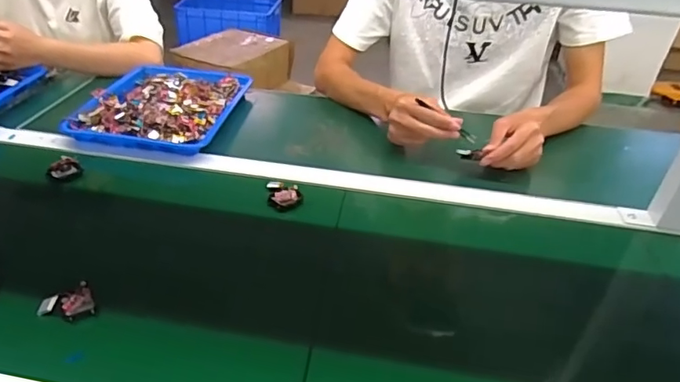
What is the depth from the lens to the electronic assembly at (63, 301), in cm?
54.6
